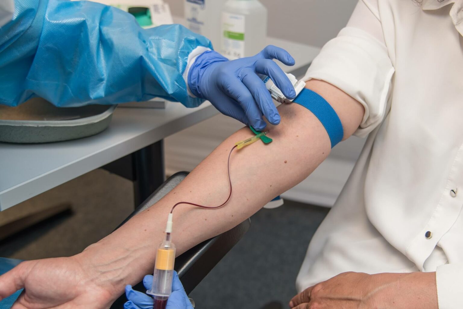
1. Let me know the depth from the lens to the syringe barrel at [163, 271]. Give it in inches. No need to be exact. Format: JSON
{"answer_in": 28}
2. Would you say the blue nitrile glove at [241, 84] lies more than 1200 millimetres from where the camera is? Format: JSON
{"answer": false}
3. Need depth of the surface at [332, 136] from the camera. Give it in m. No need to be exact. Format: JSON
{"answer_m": 0.87}
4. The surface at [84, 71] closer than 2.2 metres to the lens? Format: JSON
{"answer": true}
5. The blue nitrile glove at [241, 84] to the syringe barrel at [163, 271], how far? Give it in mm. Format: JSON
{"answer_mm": 292}
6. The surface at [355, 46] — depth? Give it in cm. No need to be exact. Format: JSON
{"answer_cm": 88}
